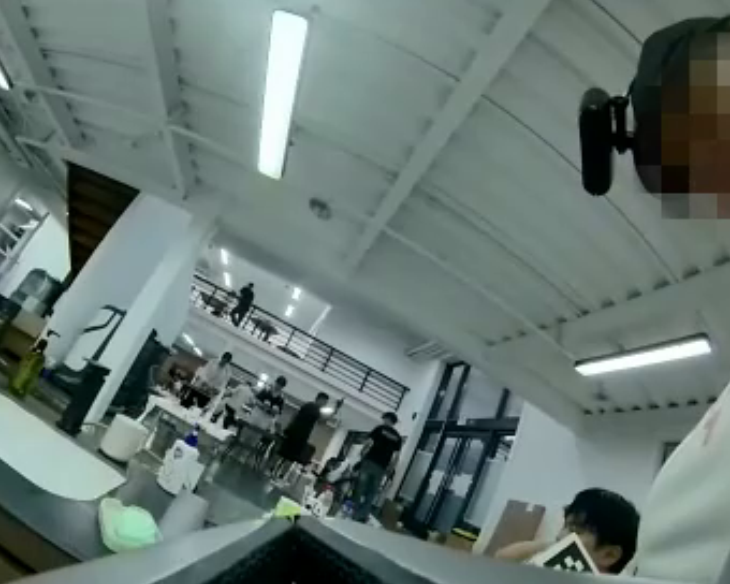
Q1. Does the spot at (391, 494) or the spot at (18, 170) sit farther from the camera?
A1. spot at (391, 494)

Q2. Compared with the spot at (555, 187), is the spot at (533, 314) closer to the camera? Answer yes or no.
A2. no

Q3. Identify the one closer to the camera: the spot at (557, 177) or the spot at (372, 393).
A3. spot at (557, 177)

